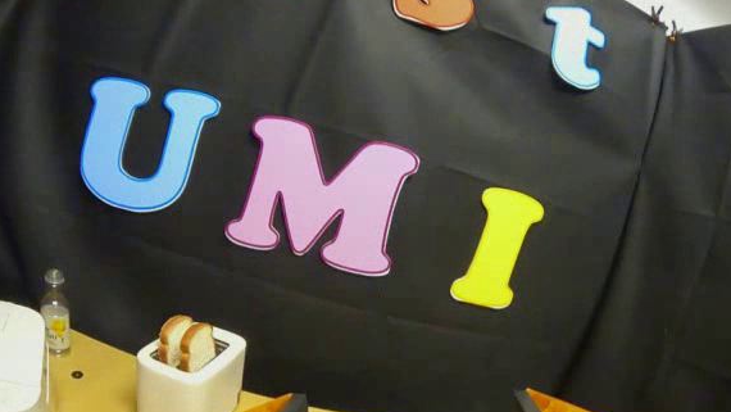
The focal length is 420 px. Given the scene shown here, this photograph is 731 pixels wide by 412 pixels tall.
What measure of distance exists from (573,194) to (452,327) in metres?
0.464

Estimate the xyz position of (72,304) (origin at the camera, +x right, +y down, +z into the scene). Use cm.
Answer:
(-70.9, 25.6, 77.2)

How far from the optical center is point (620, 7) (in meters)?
0.922

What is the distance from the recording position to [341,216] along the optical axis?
2.779ft

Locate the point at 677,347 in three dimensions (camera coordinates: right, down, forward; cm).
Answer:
(68.4, 35.8, 66.8)

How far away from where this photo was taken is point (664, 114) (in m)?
0.907

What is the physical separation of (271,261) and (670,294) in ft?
2.988

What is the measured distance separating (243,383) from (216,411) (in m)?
0.293

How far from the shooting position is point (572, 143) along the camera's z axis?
0.901 metres

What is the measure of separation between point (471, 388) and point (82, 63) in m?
1.297

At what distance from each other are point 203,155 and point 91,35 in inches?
19.60

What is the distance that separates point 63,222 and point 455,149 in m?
0.929

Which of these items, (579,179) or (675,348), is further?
(579,179)

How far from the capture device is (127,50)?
78.6 cm

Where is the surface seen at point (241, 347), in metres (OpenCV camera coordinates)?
(-0.217, 0.270, 0.646)

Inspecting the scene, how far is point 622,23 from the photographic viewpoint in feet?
3.025

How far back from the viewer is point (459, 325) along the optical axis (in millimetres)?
871

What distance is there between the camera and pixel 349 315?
0.849 metres

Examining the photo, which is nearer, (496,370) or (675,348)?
(675,348)

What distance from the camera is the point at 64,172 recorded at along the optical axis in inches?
30.45
